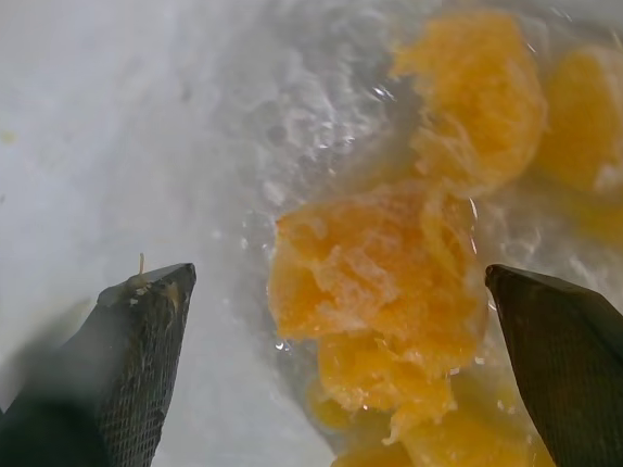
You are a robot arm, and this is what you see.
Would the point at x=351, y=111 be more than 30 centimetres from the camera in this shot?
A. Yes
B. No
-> B
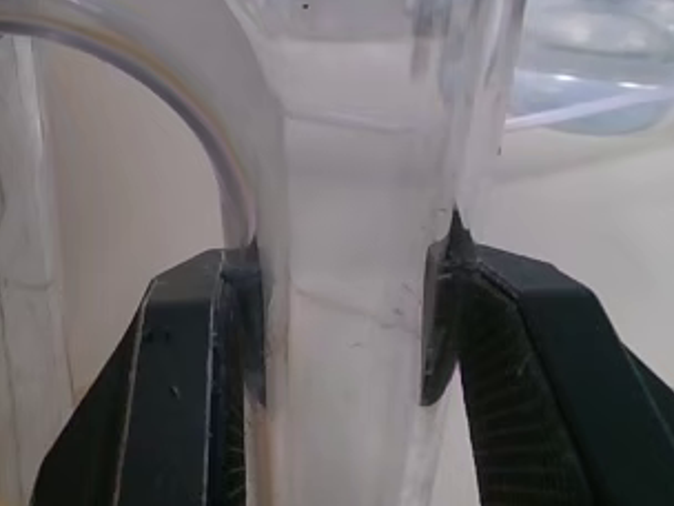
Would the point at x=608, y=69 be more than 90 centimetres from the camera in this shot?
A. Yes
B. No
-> B
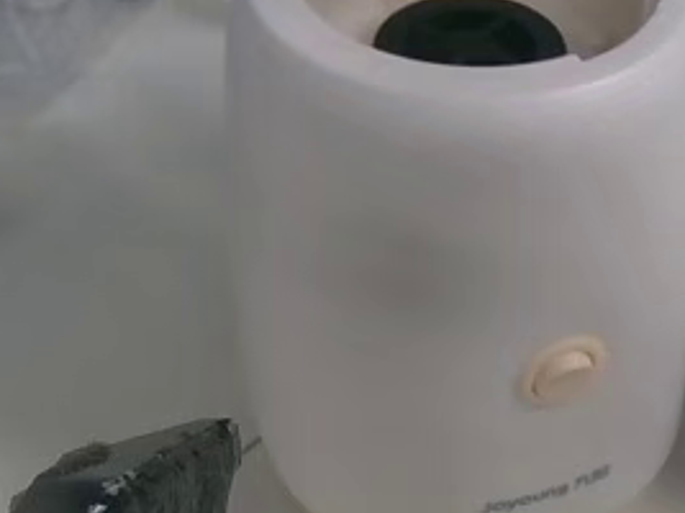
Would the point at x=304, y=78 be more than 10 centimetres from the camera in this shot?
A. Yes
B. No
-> A
